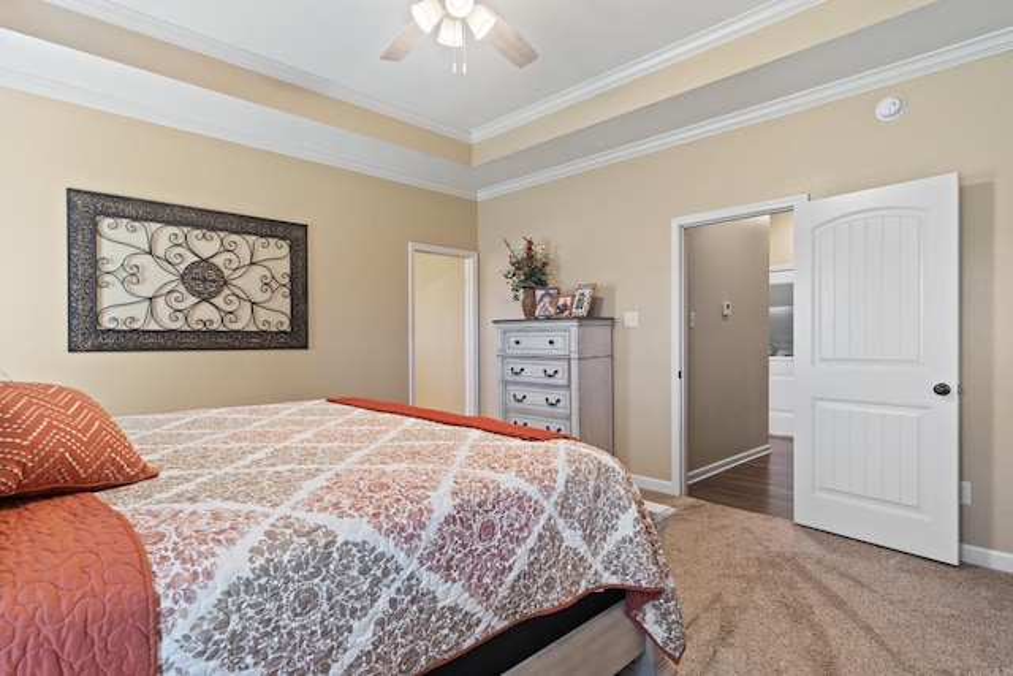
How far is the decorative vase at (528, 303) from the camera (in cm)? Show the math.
Opposite edges: (528, 286), (528, 319)
True size ≈ 27.3 cm
Size in the image = 319 − 286 = 33 px
Focal length ≈ 520 px
Depth = focal length × true size ÷ size in the image = 520 × 27.3 ÷ 33 = 430.2 cm
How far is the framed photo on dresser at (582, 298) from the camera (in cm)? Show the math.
Opposite edges: (586, 283), (578, 318)
True size ≈ 27.6 cm
Size in the image = √((586 − 578)² + (318 − 283)²) = 36 px
Depth = focal length × true size ÷ size in the image = 520 × 27.6 ÷ 36 = 398.7 cm
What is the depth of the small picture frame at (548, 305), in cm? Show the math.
Opposite edges: (546, 287), (546, 318)
True size ≈ 25.7 cm
Size in the image = 318 − 287 = 31 px
Depth = focal length × true size ÷ size in the image = 520 × 25.7 ÷ 31 = 431.1 cm
